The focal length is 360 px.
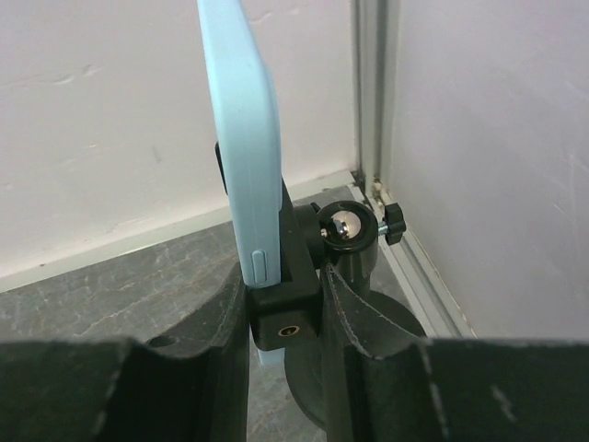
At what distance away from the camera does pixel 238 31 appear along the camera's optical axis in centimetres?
8.0

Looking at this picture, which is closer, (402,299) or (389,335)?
(389,335)

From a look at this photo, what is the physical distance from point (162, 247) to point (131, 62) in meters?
0.185

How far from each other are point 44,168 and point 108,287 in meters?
0.128

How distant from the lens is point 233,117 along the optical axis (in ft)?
0.233

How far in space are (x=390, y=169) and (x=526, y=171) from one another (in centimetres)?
19.3

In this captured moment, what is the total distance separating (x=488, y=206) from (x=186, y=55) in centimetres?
25.5

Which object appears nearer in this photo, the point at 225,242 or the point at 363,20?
the point at 363,20

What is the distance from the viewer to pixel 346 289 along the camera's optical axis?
4.43 inches

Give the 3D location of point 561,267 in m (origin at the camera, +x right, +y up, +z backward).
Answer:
(0.138, -0.023, -0.183)

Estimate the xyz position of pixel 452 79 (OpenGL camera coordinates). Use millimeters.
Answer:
(102, 91, -229)

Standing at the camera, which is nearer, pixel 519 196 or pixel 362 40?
pixel 519 196

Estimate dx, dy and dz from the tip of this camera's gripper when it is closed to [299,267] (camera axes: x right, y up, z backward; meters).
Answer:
(0.004, 0.005, 0.026)

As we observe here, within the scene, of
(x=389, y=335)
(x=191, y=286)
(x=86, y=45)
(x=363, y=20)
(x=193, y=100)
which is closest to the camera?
(x=389, y=335)

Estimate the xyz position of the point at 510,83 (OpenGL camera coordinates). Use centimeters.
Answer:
(11.1, 7.1, -18.2)

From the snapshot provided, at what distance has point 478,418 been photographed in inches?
1.19

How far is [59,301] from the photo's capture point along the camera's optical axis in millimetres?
363

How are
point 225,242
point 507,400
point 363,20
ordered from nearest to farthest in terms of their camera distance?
point 507,400 < point 363,20 < point 225,242

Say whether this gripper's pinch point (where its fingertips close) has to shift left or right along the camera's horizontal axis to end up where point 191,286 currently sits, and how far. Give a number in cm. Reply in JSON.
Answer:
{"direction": "left", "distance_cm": 9.6}

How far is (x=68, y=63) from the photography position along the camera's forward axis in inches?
10.81

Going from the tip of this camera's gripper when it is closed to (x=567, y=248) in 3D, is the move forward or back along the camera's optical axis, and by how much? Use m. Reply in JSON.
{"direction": "forward", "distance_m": 0.027}

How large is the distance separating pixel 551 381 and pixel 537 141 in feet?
0.597

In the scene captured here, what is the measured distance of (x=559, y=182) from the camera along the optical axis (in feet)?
0.558

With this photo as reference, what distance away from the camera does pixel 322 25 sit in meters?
0.302

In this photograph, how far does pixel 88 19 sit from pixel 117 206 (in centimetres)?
18.6

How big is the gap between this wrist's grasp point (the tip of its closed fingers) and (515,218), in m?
0.145

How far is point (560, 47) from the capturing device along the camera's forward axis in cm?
14.9
